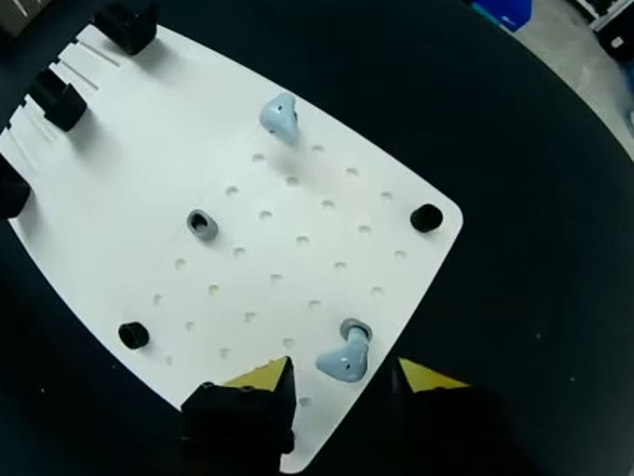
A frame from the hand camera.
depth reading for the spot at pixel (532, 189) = 6.3 inches
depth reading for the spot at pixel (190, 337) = 5.0 inches
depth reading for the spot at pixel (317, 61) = 6.4 inches
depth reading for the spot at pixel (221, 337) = 5.0 inches
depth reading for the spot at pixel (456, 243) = 5.9 inches
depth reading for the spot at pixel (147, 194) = 5.3 inches
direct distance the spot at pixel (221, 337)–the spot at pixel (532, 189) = 7.7 inches
